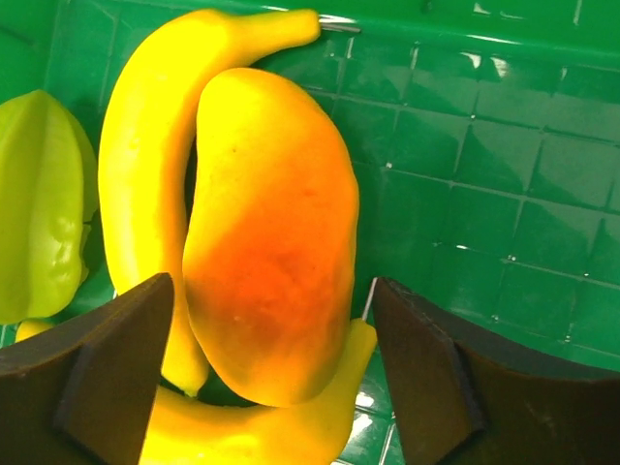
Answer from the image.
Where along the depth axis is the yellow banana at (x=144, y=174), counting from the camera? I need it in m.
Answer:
0.155 metres.
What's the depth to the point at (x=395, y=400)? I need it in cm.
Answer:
12.4 centimetres.
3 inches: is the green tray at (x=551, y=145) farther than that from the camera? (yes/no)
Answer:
Yes.
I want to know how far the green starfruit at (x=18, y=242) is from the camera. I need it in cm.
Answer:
15.8 centimetres.
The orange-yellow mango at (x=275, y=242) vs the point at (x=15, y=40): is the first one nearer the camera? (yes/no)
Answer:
Yes.
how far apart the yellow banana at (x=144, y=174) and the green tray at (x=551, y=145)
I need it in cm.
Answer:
15.6 centimetres.
